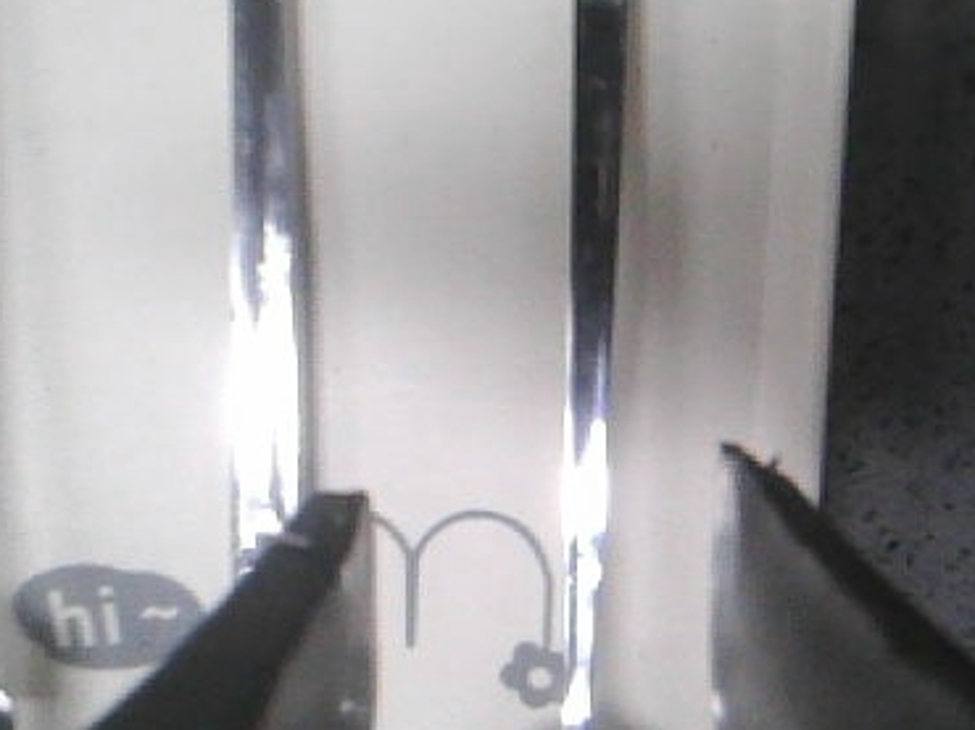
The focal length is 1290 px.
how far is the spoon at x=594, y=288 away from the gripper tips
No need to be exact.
about 9 cm
